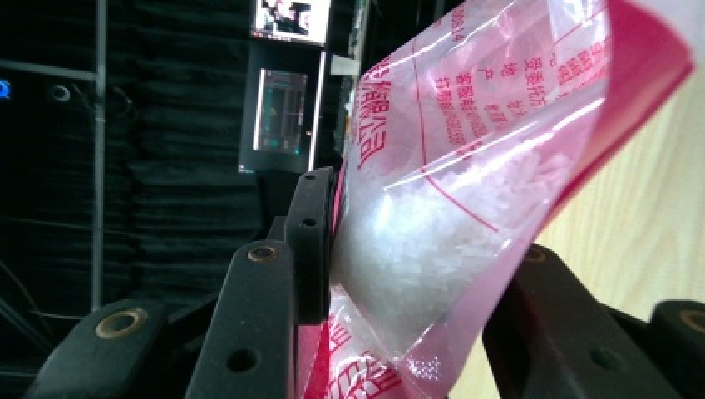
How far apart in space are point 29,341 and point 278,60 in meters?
2.144

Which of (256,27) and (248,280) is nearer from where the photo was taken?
(248,280)

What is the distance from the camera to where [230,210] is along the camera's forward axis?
210.6 centimetres

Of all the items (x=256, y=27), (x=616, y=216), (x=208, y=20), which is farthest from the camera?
(x=208, y=20)

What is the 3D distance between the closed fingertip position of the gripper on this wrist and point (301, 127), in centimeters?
161.0

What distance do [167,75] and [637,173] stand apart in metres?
2.187

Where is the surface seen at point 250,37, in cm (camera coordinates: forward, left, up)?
(161.6, 45.9, 73.0)

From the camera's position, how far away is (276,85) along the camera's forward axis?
1.643 m

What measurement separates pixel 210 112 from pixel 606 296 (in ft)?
6.758

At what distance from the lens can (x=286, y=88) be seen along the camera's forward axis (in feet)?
5.388

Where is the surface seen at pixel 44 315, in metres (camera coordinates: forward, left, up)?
(2.188, 1.883, -0.705)

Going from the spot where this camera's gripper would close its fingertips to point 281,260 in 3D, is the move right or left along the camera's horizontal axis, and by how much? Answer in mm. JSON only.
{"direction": "left", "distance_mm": 24}

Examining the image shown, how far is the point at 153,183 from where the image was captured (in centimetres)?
206.9

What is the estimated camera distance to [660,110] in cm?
22.8

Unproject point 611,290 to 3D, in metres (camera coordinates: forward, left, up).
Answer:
(0.250, -0.181, -0.063)

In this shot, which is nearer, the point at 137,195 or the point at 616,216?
the point at 616,216

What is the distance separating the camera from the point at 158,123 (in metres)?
2.000

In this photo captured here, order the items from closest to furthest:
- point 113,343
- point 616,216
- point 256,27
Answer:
point 113,343
point 616,216
point 256,27

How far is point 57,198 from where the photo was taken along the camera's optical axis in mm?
2062

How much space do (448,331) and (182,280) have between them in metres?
2.412

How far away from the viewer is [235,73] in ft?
6.379

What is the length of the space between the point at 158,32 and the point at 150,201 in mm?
933

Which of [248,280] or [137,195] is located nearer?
[248,280]

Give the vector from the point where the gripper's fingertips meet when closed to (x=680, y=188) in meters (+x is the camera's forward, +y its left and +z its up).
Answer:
(0.097, -0.183, 0.014)

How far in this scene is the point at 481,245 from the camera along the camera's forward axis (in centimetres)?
6.7

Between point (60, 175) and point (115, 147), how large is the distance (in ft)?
1.185

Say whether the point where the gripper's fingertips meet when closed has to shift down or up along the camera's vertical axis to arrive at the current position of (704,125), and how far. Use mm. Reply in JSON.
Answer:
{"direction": "up", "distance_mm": 49}
